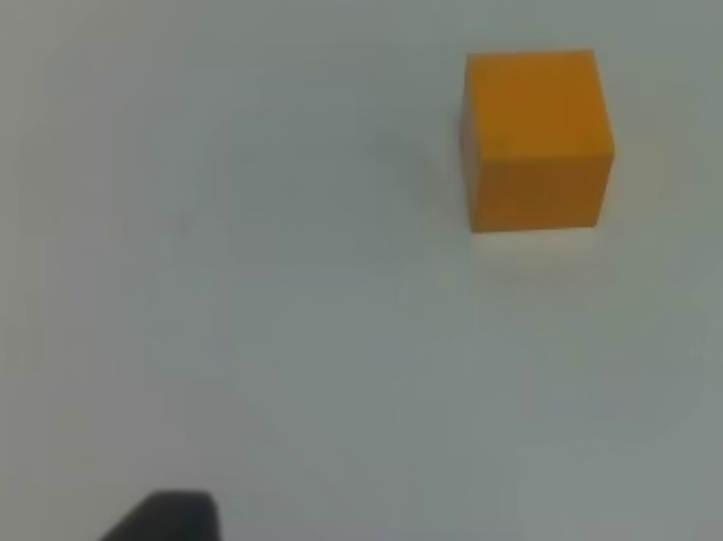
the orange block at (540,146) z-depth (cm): 38.5
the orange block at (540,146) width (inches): 1.8
